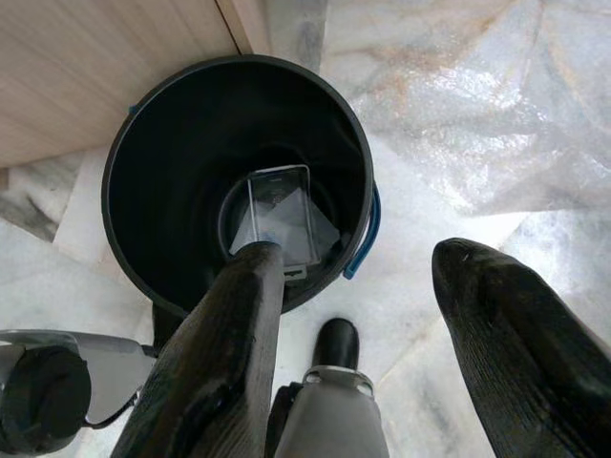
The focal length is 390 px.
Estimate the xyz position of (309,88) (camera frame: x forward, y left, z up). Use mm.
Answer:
(448, -7, 158)

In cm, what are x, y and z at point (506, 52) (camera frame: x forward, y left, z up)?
(68.6, -36.2, 30.9)

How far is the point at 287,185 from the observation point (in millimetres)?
696

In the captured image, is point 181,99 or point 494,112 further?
point 494,112

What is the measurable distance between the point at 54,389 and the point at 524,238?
687mm

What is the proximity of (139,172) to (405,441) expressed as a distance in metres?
0.584

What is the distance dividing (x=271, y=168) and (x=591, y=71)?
1.912 feet

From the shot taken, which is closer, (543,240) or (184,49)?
(184,49)

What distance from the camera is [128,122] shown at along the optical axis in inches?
17.28

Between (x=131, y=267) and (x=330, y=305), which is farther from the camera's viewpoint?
(x=330, y=305)

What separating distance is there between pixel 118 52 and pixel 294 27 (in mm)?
415

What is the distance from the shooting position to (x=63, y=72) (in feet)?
1.394

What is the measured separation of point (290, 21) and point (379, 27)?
16.7 centimetres

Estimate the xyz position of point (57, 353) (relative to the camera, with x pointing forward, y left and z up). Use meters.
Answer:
(0.339, 0.215, -0.112)

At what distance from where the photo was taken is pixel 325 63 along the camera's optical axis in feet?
2.357

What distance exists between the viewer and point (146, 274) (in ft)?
1.484

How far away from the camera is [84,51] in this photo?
0.395 m

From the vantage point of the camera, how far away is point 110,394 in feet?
1.351

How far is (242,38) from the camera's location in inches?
17.47

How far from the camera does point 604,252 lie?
0.649 m

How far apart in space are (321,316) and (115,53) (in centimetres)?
48.9
